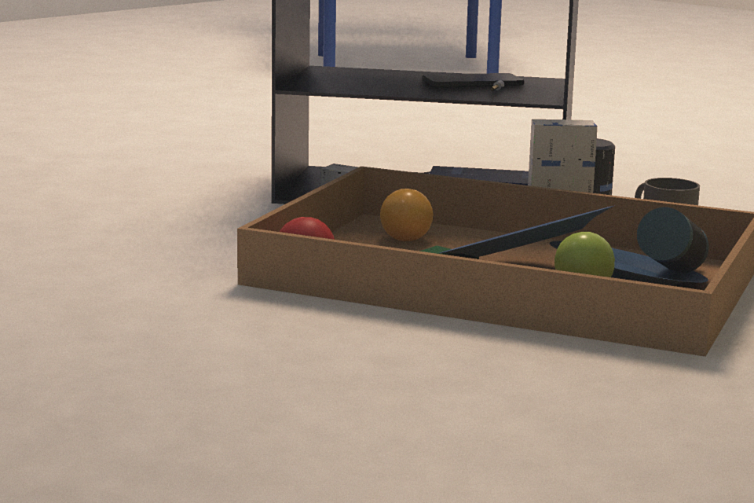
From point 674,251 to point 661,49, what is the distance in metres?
2.271

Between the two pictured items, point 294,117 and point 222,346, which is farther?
point 294,117

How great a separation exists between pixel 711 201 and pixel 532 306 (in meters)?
0.741

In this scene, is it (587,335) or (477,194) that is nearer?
(587,335)

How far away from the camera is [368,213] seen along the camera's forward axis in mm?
2228

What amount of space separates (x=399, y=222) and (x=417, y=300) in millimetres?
279

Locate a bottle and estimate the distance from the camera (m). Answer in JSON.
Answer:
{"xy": [672, 240], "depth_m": 1.843}

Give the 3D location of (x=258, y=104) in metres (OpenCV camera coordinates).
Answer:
(-0.248, -0.308, 3.083)

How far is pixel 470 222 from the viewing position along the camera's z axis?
2167 millimetres

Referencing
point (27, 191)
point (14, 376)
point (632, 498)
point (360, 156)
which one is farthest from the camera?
point (360, 156)

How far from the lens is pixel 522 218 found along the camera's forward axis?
2134 mm

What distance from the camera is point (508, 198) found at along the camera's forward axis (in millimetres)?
2134

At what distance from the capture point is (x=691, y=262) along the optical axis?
189.8cm

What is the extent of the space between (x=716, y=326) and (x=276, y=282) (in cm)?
54.8

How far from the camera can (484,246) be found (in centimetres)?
182.9

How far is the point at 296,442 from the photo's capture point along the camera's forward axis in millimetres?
1413

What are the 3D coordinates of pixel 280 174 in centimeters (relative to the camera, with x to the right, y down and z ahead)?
(-15.3, -12.2, 231.4)

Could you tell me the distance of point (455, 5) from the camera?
4.849 metres
